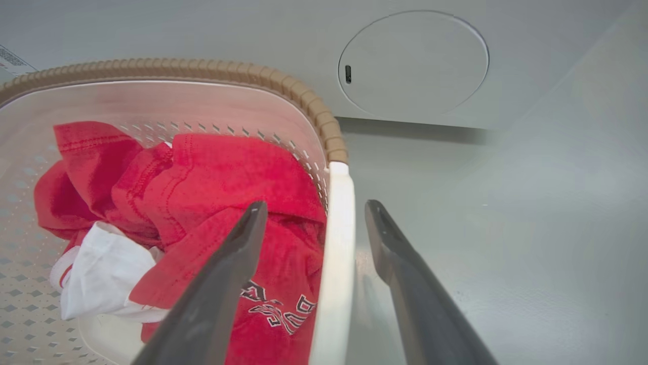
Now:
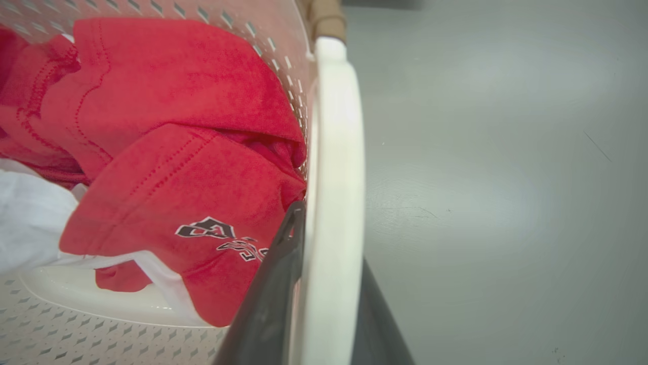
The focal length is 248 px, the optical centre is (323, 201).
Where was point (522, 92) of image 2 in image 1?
[594, 249]
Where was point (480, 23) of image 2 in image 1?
[521, 154]
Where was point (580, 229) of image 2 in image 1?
out of view
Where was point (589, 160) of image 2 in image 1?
out of view
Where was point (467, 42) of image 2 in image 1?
[506, 178]
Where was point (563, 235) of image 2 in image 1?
out of view
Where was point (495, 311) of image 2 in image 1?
out of view
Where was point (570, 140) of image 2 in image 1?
out of view
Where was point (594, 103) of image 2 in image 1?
out of view
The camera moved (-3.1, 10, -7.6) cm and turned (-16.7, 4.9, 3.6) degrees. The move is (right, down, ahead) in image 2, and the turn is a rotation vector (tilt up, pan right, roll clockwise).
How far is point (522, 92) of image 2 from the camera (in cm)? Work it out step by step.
Match in image 1: (594, 249)
Lens distortion: too large to triangulate
Estimated depth: about 29.8 cm
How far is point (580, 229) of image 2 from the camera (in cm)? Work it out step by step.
Match in image 1: out of view, so can't triangulate
Estimated depth: about 27.5 cm
